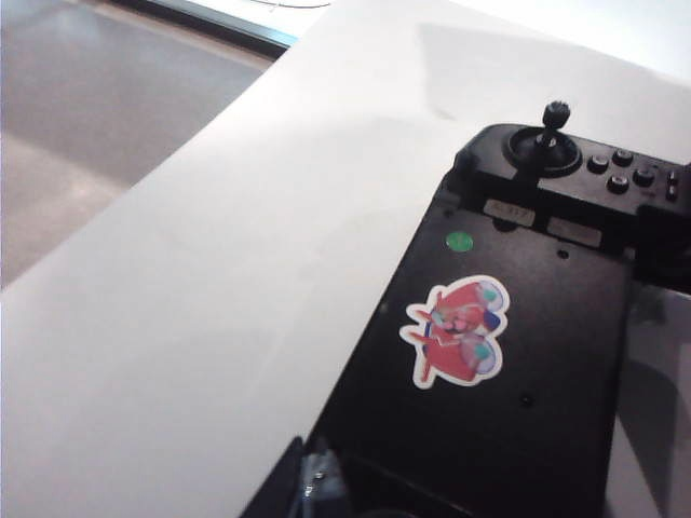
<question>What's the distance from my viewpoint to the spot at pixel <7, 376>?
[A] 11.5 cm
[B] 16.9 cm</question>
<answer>B</answer>
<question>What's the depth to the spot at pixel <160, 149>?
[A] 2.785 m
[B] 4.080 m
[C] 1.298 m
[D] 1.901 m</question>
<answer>C</answer>
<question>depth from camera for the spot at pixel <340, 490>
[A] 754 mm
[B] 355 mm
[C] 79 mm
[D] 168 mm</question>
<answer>C</answer>
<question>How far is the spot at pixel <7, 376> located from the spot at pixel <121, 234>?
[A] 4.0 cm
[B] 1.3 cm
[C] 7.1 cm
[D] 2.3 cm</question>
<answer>C</answer>
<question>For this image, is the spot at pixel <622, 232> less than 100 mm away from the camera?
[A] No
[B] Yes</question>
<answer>A</answer>
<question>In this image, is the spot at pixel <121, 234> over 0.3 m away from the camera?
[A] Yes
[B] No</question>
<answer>B</answer>
